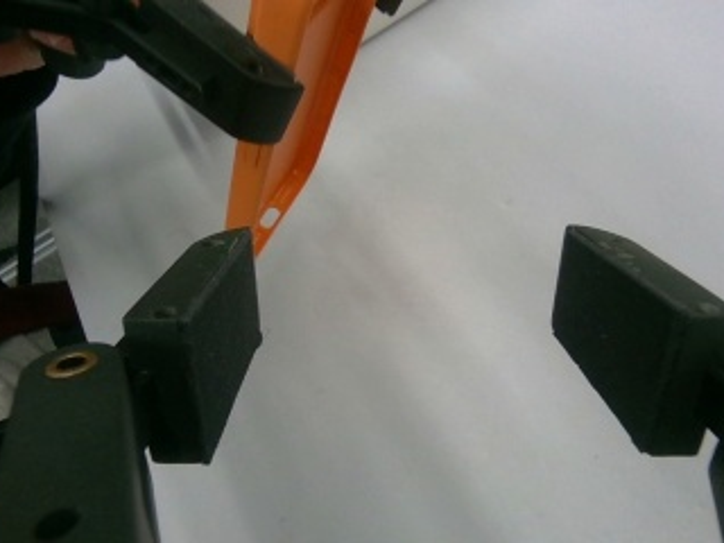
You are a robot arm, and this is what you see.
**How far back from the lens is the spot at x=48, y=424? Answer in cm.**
It's roughly 6.1 cm from the lens.

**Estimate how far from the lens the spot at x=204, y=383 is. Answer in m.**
Roughly 0.078 m from the viewpoint.

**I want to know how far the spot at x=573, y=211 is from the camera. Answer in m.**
Its depth is about 0.263 m.

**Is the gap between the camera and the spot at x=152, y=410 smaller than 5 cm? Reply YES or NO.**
NO

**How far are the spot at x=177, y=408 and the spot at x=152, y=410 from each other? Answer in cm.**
They're about 0.4 cm apart.

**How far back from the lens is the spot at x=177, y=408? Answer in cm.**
Roughly 7.5 cm from the viewpoint.

